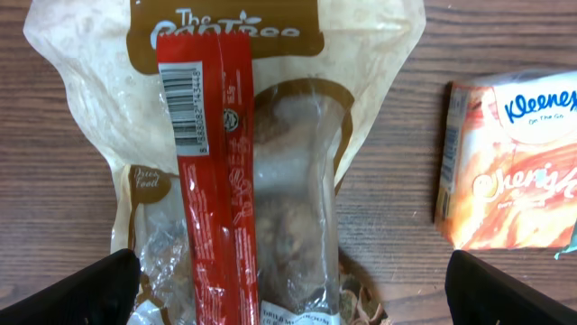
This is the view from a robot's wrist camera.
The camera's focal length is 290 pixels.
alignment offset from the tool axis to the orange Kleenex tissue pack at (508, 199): Right 9.3cm, then up 0.5cm
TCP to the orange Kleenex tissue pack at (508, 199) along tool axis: 3.3cm
